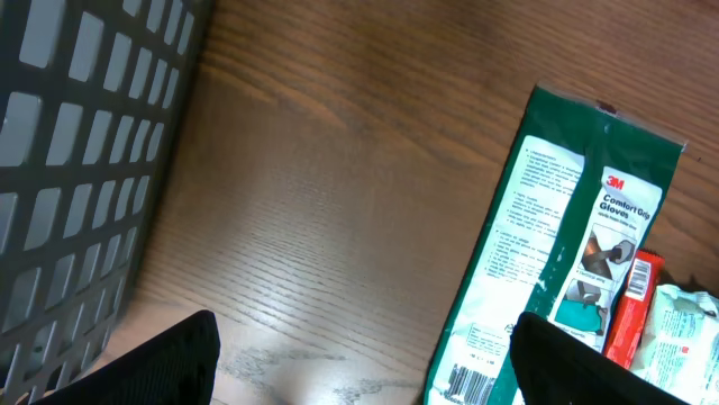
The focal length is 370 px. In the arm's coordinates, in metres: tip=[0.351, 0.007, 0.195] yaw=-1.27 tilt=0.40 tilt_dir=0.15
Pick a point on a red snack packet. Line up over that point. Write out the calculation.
Red snack packet: pixel (630, 318)
Going straight down, the gripper lands at: (345, 227)
Error right in the image ~ 0.238 m
Error up in the image ~ -0.075 m
Image right, in the arm's axes = (cos(yaw), sin(yaw)) = (cos(-1.27), sin(-1.27)) = (0.296, -0.955)
Image up, in the arm's axes = (-sin(yaw), cos(yaw)) = (0.955, 0.296)
Move = error right * image right + error up * image up = 0.238 * (0.296, -0.955) + (-0.075) * (0.955, 0.296) = (-0.001, -0.249) m
New position = tip + move = (0.351, 0.007) + (-0.001, -0.249) = (0.350, -0.242) m
Distance to move = sqrt((-0.001)**2 + (-0.249)**2) = 0.249 m
Lined up to begin with (within 0.02 m)? 0.249 >= 0.02, so no
